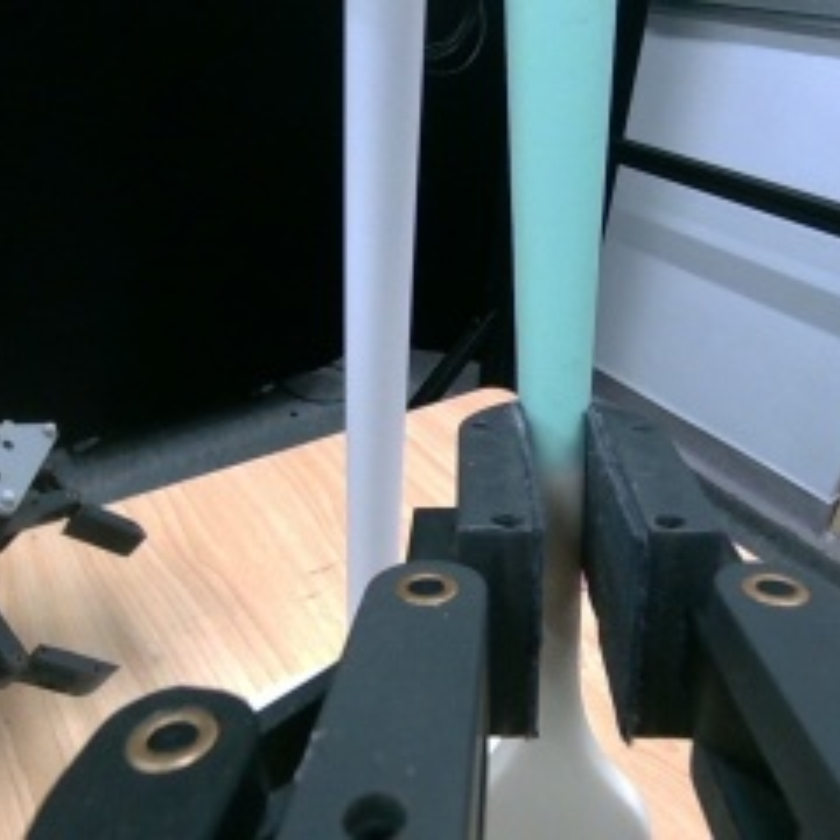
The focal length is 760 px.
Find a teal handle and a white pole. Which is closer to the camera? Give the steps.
Teal handle: pixel (561, 190), depth ≈ 8.2 cm
White pole: pixel (383, 264), depth ≈ 20.7 cm
Depths: 8.2 < 20.7
Answer: teal handle
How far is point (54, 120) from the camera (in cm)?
122.9
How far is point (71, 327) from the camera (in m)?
1.406
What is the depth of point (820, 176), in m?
1.359
